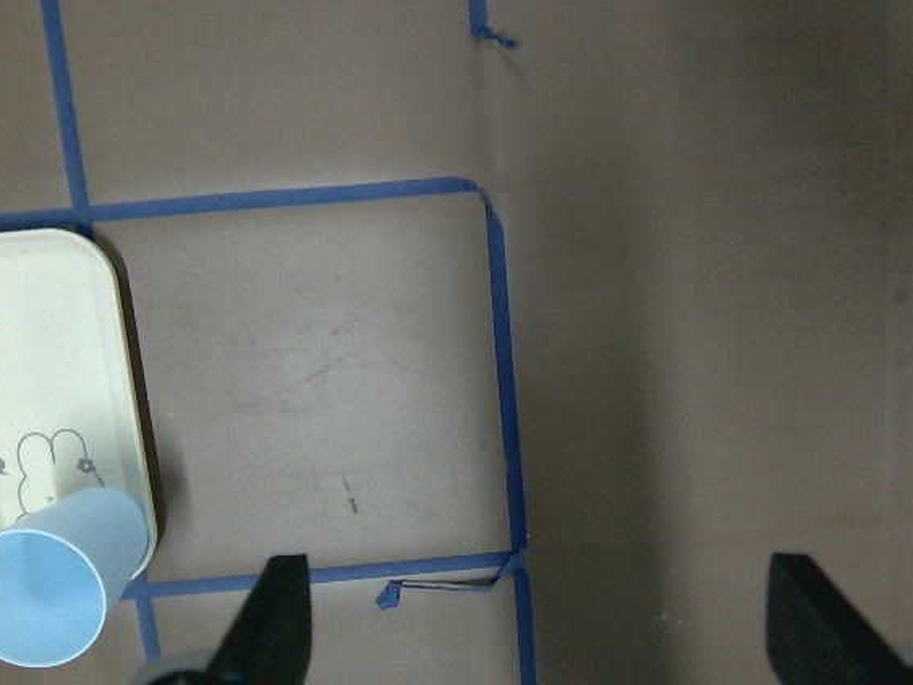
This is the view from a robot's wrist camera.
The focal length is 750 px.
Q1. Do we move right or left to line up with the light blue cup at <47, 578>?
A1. left

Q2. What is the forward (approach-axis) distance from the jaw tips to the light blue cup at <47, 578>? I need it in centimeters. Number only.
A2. 26.4

